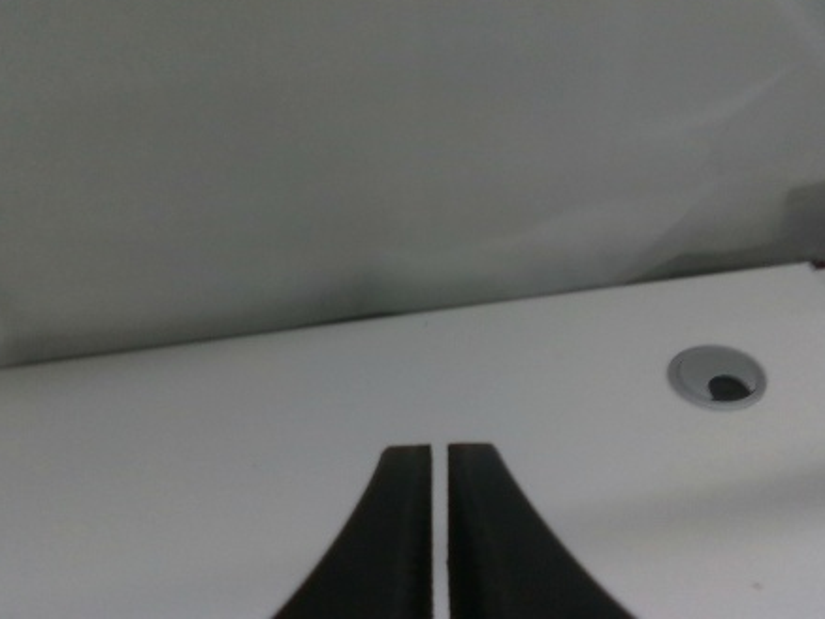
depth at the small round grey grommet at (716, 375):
51.5 cm.
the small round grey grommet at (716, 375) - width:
5.6 cm.
